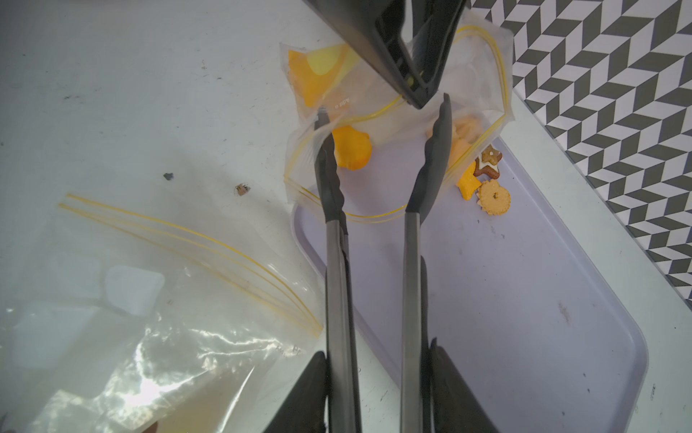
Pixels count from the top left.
Input: Please determine whether point x=134, y=81 is closer to the camera than point x=573, y=309. Answer yes or no.
Output: yes
Input: How far does the camera sit from point x=279, y=233?
Output: About 21.0 cm.
Input: Would you say point x=465, y=250 lies more than 20 cm from where the camera is? Answer yes or no.
Output: yes
Input: Find the distance between point x=569, y=219 and the camera.
Output: About 34.5 cm from the camera.
Input: Next, the distance between point x=465, y=250 and point x=532, y=305.
Output: About 10.4 cm, straight-line.
Input: What's the range from the camera to point x=532, y=305?
Output: Somewhere near 28.2 cm.
